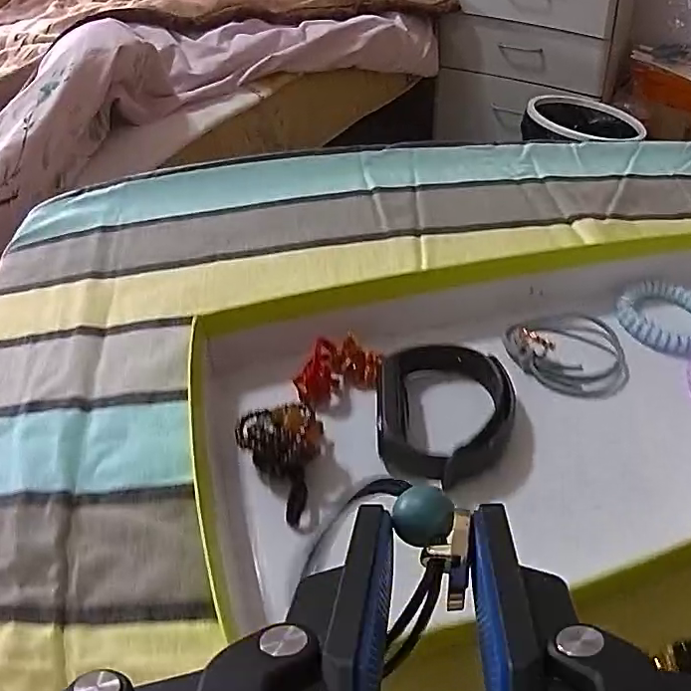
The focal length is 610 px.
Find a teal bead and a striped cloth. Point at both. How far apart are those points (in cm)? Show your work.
Teal bead: pixel (425, 515), depth: about 12.1 cm
Striped cloth: pixel (65, 465), depth: about 21.4 cm
Gap across the image: about 14.9 cm
Depth gap = 21.4 - 12.1 = 9.3 cm
Distance = sqrt(gap across the image^2 + depth gap^2) = sqrt(14.9^2 + 9.3^2) = 17.6 cm
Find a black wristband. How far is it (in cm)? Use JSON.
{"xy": [443, 410], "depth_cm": 25.0}
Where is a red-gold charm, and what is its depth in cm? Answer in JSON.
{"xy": [334, 365], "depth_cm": 25.4}
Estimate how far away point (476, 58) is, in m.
1.243
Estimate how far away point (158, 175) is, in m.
0.379
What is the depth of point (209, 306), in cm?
29.5
